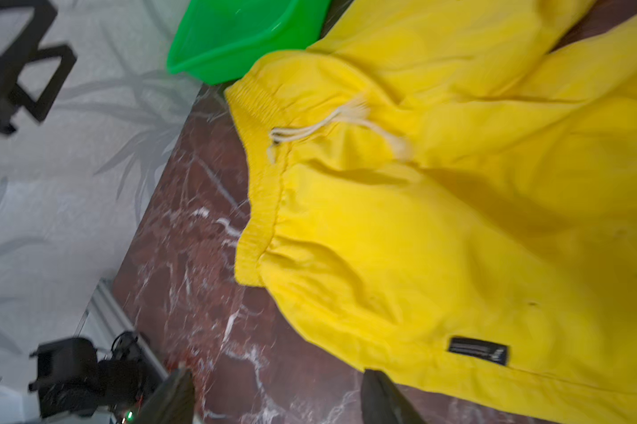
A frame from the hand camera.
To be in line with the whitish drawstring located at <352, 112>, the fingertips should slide 8.2 centimeters right.
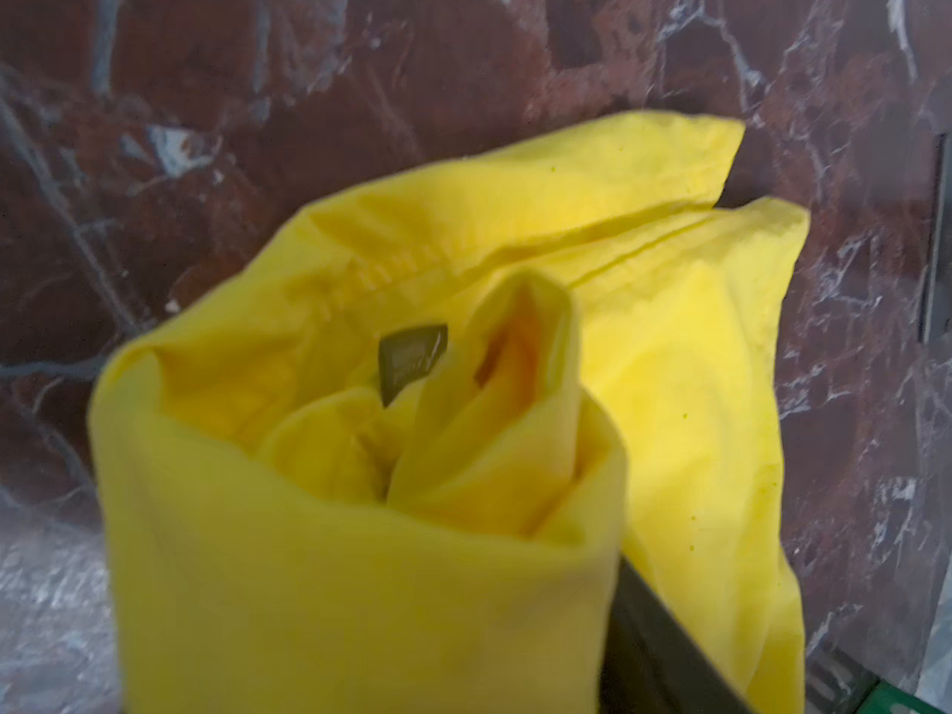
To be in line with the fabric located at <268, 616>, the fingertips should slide 1.9 centimeters left.
